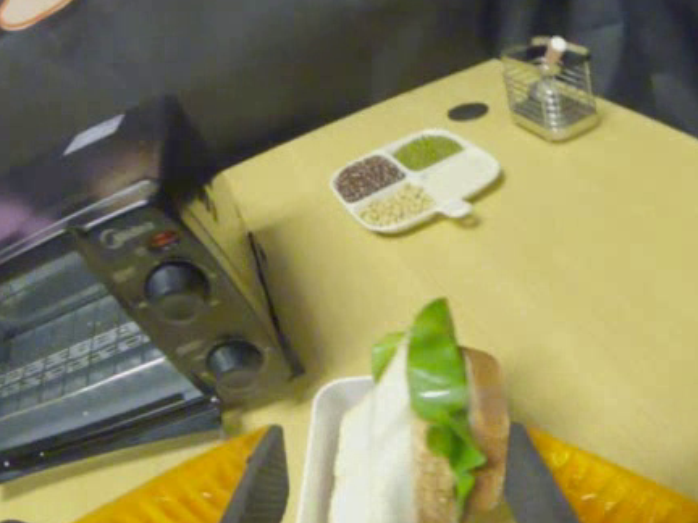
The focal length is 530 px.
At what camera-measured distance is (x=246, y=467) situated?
0.396 ft

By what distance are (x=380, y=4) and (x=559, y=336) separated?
0.58m

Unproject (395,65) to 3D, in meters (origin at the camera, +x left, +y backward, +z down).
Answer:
(-0.062, -0.715, -0.325)

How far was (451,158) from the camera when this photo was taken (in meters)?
0.52

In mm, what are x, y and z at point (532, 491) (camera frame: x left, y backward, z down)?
(-42, -111, 65)

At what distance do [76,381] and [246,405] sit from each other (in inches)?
5.37

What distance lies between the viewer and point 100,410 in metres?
0.33

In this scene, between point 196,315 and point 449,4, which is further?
point 449,4

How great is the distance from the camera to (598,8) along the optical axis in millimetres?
757

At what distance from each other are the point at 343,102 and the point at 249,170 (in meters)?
0.18

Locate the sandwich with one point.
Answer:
(424,449)

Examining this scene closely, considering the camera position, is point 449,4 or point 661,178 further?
point 449,4

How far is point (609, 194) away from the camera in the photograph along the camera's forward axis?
415 millimetres

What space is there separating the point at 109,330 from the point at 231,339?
0.15 meters

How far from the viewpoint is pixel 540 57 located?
1.596 feet

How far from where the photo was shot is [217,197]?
391 mm

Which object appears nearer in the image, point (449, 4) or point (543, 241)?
point (543, 241)

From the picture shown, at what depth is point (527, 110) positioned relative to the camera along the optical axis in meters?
0.52

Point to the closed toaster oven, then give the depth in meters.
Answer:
[60, 317], 0.437 meters
